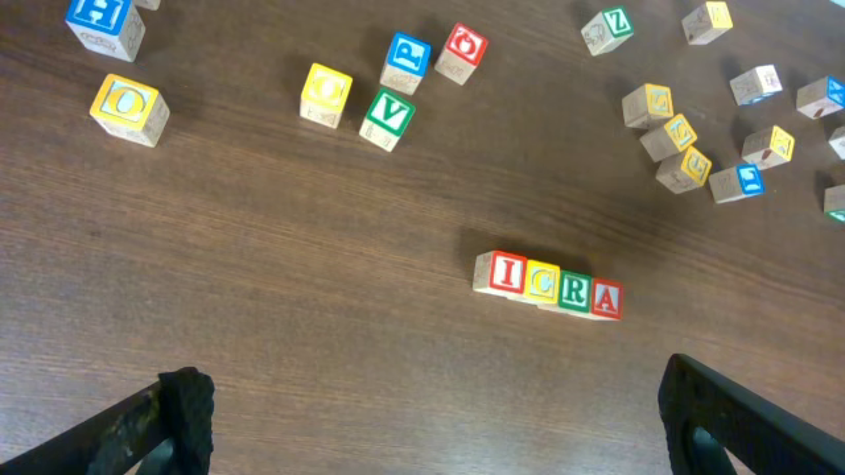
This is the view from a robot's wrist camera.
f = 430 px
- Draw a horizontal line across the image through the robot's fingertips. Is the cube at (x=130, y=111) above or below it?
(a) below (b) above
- b
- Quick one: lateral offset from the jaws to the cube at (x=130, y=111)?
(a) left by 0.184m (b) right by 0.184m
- a
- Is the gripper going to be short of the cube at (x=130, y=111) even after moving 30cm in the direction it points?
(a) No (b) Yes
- a
